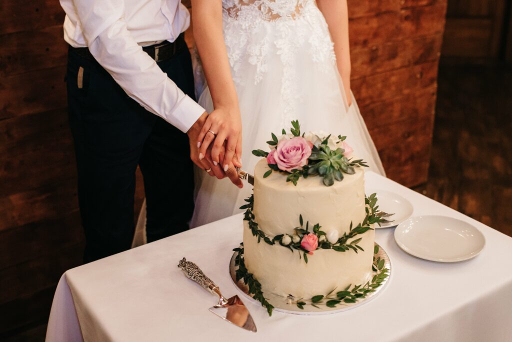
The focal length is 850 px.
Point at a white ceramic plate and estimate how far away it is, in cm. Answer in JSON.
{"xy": [440, 239], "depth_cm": 176.7}
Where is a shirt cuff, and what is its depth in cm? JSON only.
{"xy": [185, 114], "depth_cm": 203.1}
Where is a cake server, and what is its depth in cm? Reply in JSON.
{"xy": [224, 304], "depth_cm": 160.3}
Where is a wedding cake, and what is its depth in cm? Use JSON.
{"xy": [309, 221], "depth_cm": 155.8}
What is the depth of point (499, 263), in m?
1.687
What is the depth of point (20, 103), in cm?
249.0
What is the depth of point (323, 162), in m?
1.564
